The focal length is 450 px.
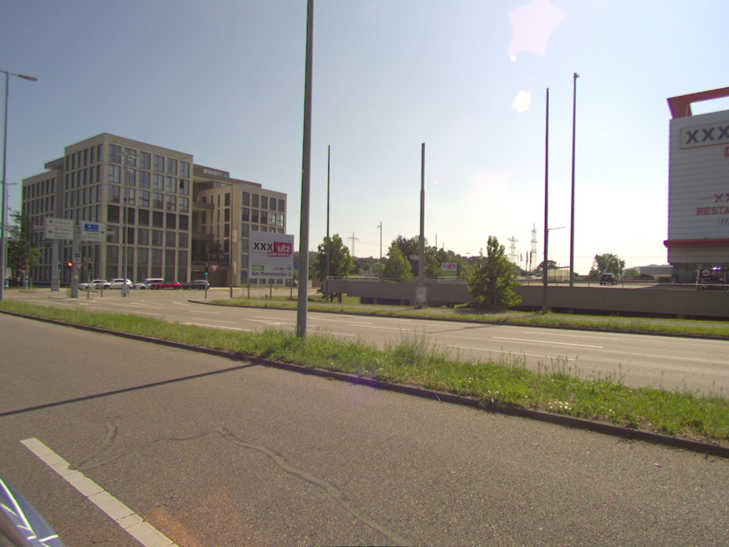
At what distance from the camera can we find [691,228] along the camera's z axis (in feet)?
217

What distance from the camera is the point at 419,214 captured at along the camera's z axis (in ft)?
89.4

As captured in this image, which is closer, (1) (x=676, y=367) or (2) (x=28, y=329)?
(1) (x=676, y=367)

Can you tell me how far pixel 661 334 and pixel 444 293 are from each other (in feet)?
59.0

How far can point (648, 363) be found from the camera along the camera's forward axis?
8594 mm

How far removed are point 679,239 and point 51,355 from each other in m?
79.1

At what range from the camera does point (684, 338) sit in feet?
47.3

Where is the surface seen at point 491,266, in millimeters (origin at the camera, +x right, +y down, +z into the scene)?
(7324, -377, 26061)

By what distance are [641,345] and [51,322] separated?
18.1 metres

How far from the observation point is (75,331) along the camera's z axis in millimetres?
13185

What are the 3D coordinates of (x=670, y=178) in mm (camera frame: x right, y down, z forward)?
(46357, -13971, 67981)

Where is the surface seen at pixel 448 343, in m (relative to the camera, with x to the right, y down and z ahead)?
(2.11, 1.72, 11.41)

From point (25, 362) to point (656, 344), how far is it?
14725 millimetres

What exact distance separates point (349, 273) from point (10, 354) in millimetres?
48248

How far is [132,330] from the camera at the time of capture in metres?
11.8

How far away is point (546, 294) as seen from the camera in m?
22.9

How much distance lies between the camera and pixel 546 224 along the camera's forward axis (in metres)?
23.0

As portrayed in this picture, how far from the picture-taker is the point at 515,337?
13655 millimetres

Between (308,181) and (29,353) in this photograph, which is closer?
(308,181)

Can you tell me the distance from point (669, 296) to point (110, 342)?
85.3 feet

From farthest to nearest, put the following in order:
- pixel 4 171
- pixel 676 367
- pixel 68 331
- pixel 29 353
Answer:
1. pixel 4 171
2. pixel 68 331
3. pixel 29 353
4. pixel 676 367

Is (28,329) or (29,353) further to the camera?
(28,329)

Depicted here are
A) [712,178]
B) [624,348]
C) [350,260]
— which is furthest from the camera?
[712,178]
